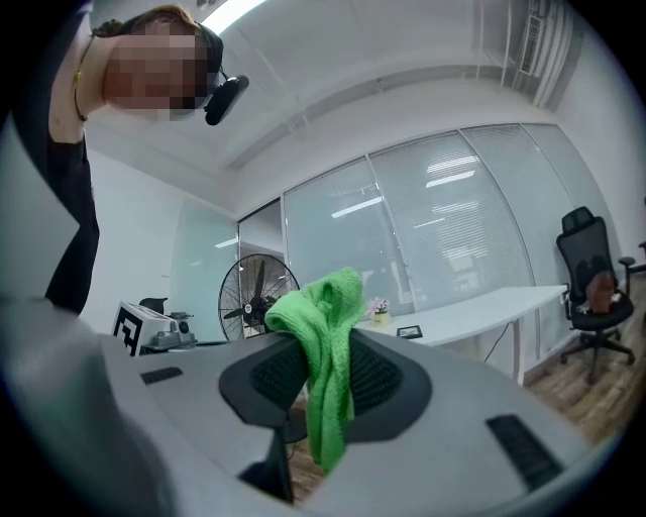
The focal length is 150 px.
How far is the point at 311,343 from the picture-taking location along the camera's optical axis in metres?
0.085

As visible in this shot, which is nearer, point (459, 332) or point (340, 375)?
point (340, 375)

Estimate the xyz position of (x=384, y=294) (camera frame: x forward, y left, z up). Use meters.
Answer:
(1.105, -0.424, -0.305)

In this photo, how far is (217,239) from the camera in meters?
1.703

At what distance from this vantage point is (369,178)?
4.285 ft

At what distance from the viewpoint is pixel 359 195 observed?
132.3 cm

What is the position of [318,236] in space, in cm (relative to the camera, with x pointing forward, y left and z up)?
(143.1, 9.5, 16.8)

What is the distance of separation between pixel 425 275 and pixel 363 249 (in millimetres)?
511

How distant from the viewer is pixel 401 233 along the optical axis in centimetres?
111.6

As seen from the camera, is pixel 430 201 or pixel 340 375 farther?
pixel 430 201

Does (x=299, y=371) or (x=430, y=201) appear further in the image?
(x=430, y=201)

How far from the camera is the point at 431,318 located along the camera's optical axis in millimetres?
722

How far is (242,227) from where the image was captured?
2.054 meters

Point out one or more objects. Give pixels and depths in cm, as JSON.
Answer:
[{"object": "green cloth", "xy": [328, 384], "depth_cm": 8.8}]

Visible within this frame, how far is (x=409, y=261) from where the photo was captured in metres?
1.059

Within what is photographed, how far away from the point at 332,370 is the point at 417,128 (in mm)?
1928

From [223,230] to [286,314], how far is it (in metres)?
2.247

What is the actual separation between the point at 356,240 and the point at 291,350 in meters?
1.228
